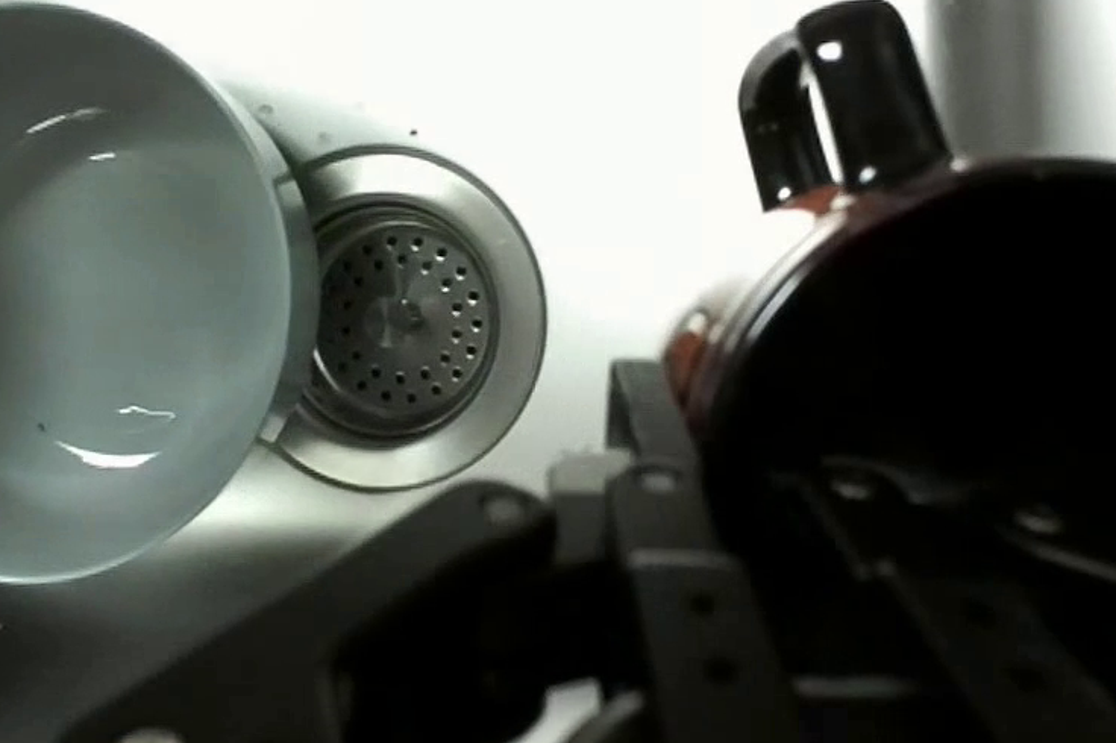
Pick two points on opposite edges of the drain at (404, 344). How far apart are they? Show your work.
Physical size: about 8.0 cm
Endpoints: (398, 437), (413, 210)
Size in the image = sqrt((413 - 398)^2 + (437 - 210)^2) = 227 px
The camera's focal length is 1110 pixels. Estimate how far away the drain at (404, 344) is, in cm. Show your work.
Distance = focal length * physical size / size in the image = 1110 * 8.0 / 227 = 39.1 cm
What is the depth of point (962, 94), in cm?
32.3
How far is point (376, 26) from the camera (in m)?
0.38
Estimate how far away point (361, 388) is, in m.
0.39
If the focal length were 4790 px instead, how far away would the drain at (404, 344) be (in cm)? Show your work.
Distance = focal length * physical size / size in the image = 4790 * 8.0 / 227 = 168.8 cm
